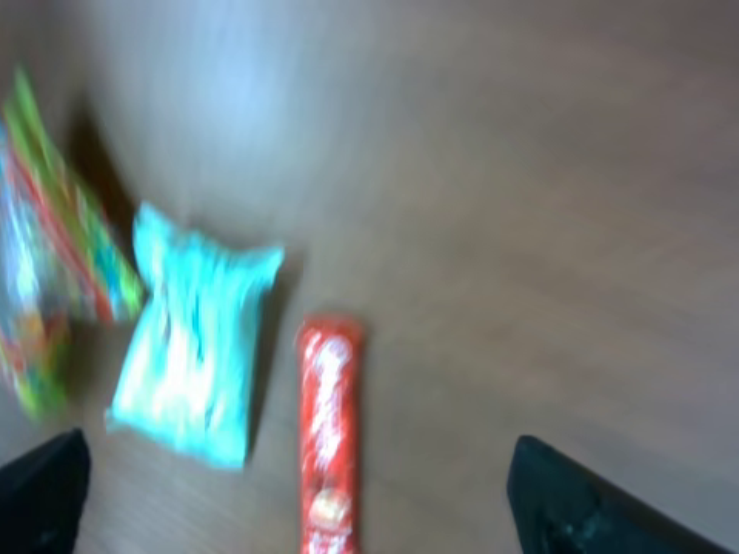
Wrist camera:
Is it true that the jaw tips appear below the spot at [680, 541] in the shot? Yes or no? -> no
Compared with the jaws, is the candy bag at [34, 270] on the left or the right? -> left
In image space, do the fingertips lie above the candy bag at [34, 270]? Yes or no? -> no
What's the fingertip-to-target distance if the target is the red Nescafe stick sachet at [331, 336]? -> roughly 6.1 inches
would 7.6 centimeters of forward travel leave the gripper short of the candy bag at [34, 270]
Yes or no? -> yes
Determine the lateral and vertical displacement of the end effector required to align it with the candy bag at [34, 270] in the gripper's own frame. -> 5.6 inches left, then 1.4 inches down
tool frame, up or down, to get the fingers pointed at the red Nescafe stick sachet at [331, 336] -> down
